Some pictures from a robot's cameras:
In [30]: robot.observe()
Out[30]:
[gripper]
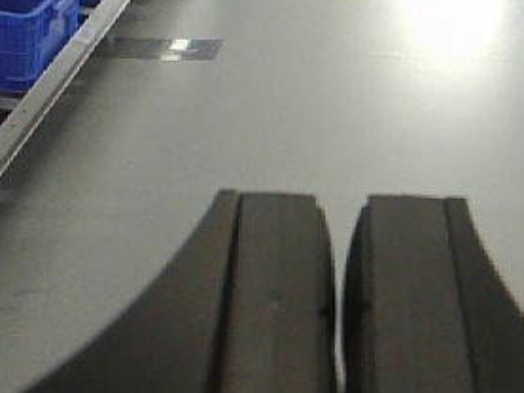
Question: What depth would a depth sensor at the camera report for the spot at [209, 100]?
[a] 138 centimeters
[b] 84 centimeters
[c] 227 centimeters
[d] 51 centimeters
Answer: [c]

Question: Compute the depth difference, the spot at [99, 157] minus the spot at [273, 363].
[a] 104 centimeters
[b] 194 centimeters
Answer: [b]

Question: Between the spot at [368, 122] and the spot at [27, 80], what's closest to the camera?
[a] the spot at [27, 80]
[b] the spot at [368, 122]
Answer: [a]

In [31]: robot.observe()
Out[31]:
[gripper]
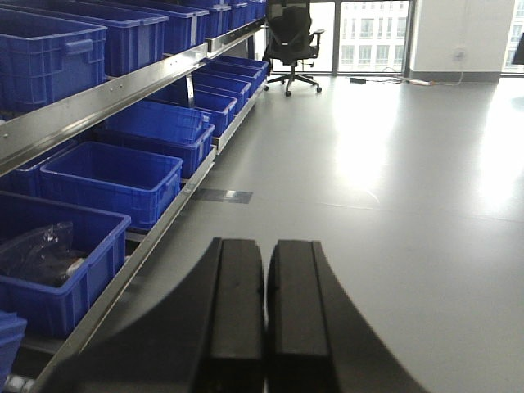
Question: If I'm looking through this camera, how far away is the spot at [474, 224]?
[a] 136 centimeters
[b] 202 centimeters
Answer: [b]

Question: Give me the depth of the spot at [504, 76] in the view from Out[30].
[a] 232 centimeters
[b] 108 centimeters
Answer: [a]

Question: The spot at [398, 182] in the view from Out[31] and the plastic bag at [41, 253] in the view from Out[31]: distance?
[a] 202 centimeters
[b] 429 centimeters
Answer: [a]

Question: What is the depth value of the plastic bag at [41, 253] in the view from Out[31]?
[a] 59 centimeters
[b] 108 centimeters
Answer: [b]

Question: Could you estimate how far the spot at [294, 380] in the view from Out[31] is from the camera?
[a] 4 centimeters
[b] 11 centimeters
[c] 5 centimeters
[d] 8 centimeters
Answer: [d]

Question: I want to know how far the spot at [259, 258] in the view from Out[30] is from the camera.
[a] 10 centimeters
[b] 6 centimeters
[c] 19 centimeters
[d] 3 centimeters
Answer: [a]

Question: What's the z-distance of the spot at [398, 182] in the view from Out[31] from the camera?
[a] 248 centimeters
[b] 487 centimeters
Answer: [a]

